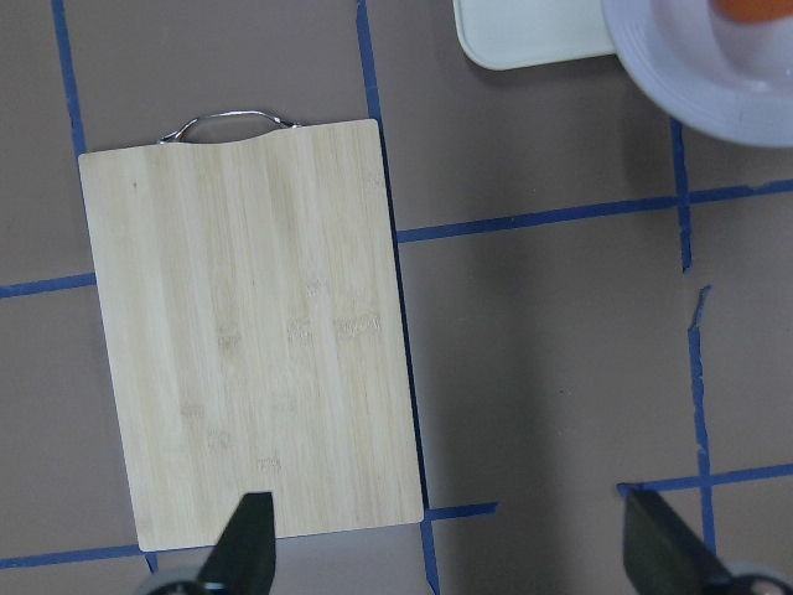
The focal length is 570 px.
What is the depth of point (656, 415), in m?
0.484
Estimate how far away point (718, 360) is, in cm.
47.8
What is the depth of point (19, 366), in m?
0.485
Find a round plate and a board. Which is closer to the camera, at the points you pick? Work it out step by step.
Round plate: at (670, 52), depth ≈ 34.7 cm
Board: at (245, 269), depth ≈ 46.6 cm
Comparison: 34.7 < 46.6
Closer: round plate
